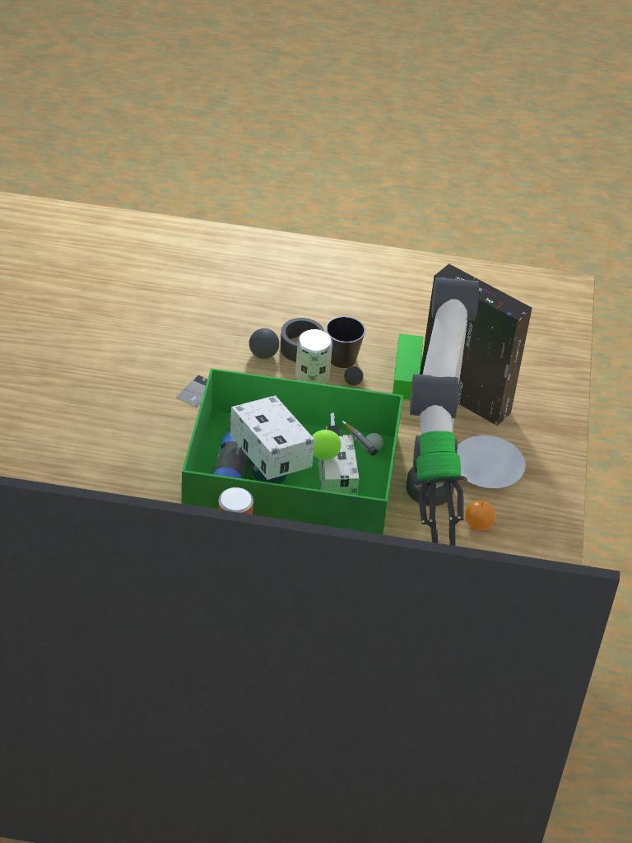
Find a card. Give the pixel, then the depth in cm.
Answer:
(193, 391), 346.3 cm

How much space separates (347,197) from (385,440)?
6.769ft

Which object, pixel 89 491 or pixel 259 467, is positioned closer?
pixel 89 491

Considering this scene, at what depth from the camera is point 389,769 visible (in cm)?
316.2

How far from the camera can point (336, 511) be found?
3.146 m

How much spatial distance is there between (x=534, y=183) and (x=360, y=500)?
257.2 cm

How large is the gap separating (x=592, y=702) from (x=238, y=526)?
4.959ft

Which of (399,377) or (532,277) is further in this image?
(532,277)

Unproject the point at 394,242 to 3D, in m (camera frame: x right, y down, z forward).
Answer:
(0.249, -0.568, 5.150)

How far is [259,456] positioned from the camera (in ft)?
10.381

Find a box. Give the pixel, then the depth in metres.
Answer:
(271,437), 3.154 metres

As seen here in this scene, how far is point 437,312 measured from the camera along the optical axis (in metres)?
3.018

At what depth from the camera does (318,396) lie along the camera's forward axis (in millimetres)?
3349

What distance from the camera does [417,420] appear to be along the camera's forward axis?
3442mm

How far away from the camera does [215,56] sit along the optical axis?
585.9 cm

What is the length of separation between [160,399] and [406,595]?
87.9 cm

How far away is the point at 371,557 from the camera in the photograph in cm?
274.0

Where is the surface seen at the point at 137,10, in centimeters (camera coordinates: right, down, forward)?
(-66.7, -153.2, 605.2)

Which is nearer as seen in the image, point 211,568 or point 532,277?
point 211,568
